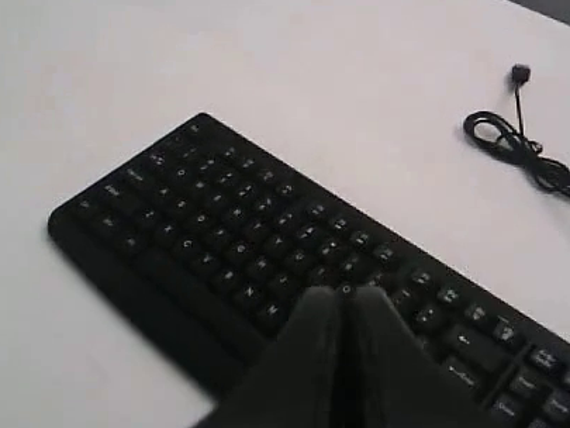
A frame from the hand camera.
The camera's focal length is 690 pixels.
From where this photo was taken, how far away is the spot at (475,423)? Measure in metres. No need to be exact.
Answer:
Along the camera's viewing axis, the spot at (475,423) is 0.07 m out.
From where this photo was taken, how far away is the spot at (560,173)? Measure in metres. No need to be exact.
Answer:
Along the camera's viewing axis, the spot at (560,173) is 0.48 m out.
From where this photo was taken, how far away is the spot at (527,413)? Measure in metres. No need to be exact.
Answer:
Along the camera's viewing axis, the spot at (527,413) is 0.35 m out.
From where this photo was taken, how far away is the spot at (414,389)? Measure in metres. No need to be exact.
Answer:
Along the camera's viewing axis, the spot at (414,389) is 0.08 m out.
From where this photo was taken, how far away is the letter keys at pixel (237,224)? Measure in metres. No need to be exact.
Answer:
Along the camera's viewing axis, the letter keys at pixel (237,224) is 0.45 m out.
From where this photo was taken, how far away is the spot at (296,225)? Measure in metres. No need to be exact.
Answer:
Along the camera's viewing axis, the spot at (296,225) is 0.44 m out.
